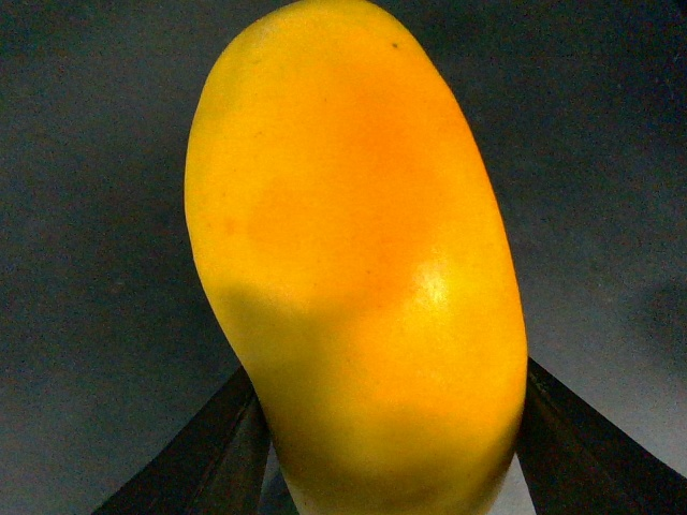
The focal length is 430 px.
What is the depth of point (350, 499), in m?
0.07
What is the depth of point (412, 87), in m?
0.07
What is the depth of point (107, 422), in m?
0.24
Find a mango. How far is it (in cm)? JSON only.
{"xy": [351, 254], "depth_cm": 6.5}
